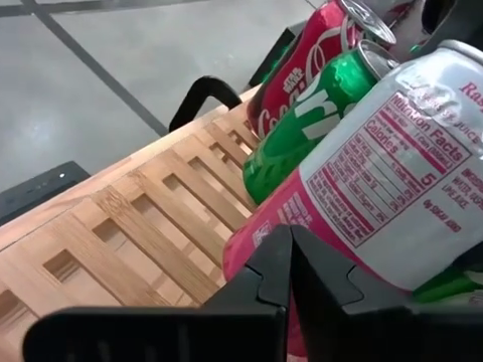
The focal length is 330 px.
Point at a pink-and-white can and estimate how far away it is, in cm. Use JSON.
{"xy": [442, 160], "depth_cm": 10.8}
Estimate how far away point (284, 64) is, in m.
0.250
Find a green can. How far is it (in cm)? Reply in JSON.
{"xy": [352, 73], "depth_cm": 16.6}
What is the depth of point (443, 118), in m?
0.109
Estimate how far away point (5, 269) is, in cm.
13.6
